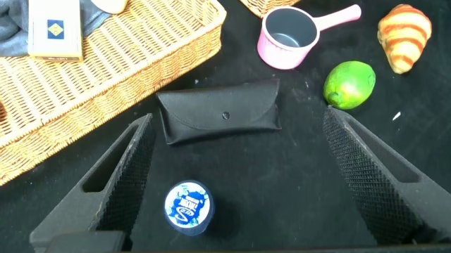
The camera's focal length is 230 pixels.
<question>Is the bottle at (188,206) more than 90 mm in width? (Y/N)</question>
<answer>N</answer>
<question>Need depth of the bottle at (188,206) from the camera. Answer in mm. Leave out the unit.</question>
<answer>209</answer>
